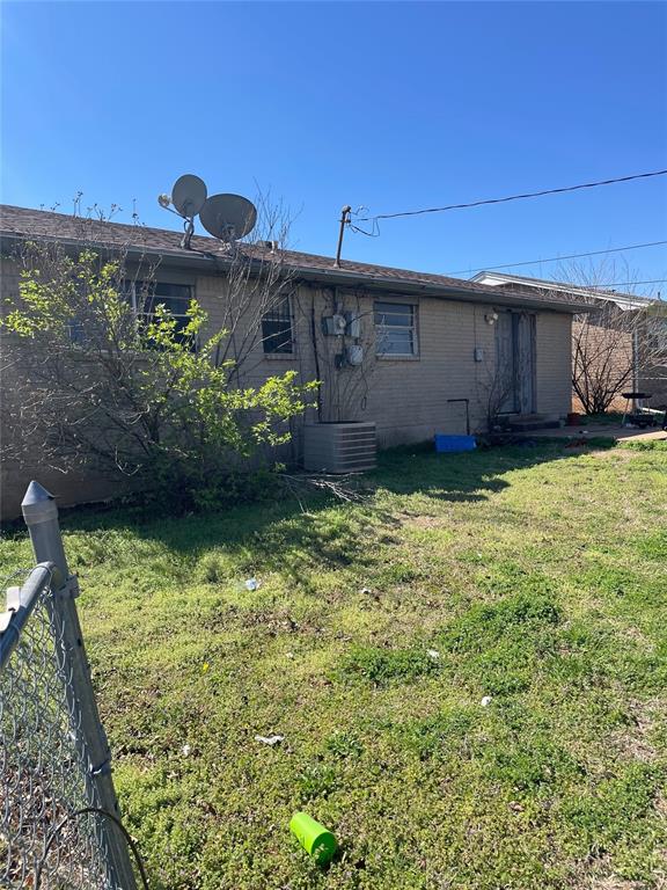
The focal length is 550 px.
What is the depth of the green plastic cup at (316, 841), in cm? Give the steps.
Opposite edges: (290, 819), (334, 855)
Real span ≈ 19.4 cm
Span in pixels = √((334 - 290)² + (855 - 819)²) = 57 px
Distance from the camera = focal length × real span / span in pixels = 550 × 19.4 / 57 = 187.2 cm
